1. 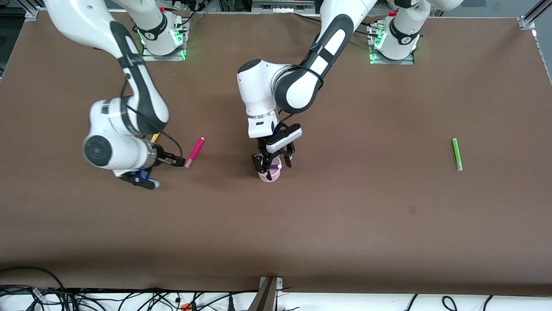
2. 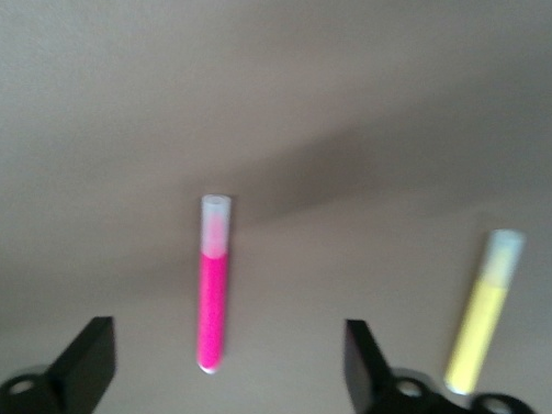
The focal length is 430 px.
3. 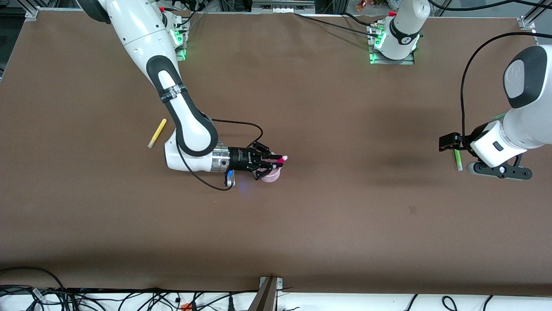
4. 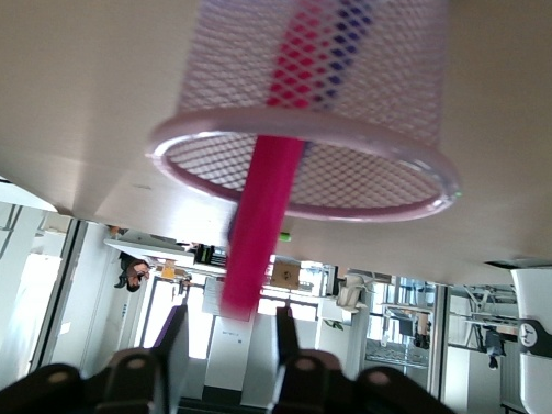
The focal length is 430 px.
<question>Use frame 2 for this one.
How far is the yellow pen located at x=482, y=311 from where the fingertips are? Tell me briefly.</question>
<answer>The distance from the fingertips to the yellow pen located at x=482, y=311 is 19.9 centimetres.</answer>
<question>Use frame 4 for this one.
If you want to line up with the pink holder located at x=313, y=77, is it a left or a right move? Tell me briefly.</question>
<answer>Relative to the gripper, the pink holder located at x=313, y=77 is on the right.</answer>
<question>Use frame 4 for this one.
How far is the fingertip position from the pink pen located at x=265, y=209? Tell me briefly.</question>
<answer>Straight-line range from the fingertips to the pink pen located at x=265, y=209: 6.6 centimetres.</answer>
